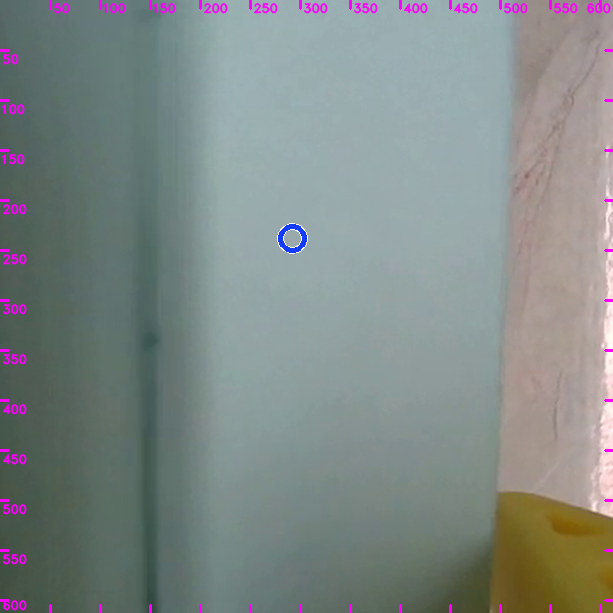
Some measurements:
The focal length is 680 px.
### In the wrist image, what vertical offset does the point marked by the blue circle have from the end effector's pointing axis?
4.6 centimeters up

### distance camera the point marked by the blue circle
around 6.9 centimeters

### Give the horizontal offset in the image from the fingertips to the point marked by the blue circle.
0.3 centimeters left

